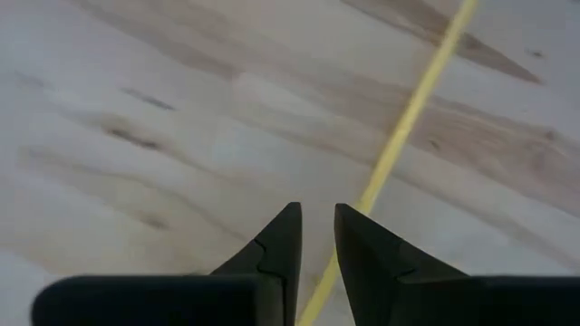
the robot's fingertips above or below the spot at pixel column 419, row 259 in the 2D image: above
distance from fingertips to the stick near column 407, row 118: 67 mm
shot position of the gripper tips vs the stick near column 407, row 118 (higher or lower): lower
